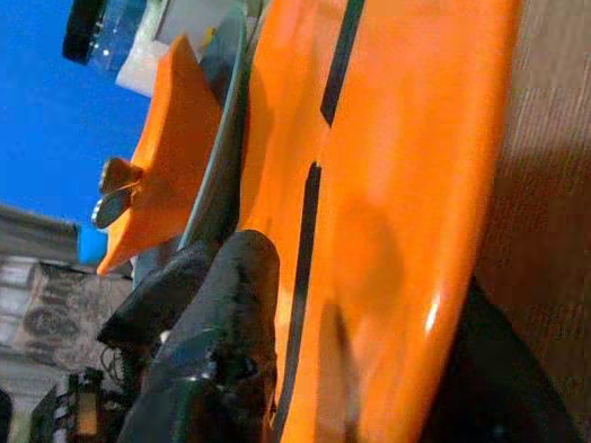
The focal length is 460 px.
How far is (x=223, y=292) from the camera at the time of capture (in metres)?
0.075

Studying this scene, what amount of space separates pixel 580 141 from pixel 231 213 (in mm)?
180

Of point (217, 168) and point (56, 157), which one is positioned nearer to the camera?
point (217, 168)

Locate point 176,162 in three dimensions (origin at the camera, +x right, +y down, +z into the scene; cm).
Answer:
(-7.0, -3.5, 27.1)

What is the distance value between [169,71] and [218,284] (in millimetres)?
219

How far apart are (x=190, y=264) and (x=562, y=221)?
0.138 m

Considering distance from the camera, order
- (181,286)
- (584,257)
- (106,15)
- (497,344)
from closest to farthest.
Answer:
(497,344) → (584,257) → (181,286) → (106,15)

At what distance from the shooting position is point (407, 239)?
6.6 cm

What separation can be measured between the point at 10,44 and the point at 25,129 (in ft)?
0.324

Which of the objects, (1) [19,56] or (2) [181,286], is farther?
(1) [19,56]

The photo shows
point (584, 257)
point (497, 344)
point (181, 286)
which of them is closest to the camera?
point (497, 344)

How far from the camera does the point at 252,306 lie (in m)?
0.073

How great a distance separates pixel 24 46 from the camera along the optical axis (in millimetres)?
540

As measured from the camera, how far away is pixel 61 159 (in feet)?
1.930

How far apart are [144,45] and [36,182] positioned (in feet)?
0.814

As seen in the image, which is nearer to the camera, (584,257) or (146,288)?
(584,257)

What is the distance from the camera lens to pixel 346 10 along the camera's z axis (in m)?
0.139

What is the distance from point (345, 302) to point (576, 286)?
2.00 inches

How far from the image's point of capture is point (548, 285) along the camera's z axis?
104 millimetres

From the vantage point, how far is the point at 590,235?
3.93 inches

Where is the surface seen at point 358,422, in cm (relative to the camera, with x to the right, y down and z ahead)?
(1.0, 3.2, 7.4)

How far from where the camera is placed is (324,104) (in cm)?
14.7

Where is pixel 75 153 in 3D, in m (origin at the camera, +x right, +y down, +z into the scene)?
(-0.283, -0.087, 0.589)
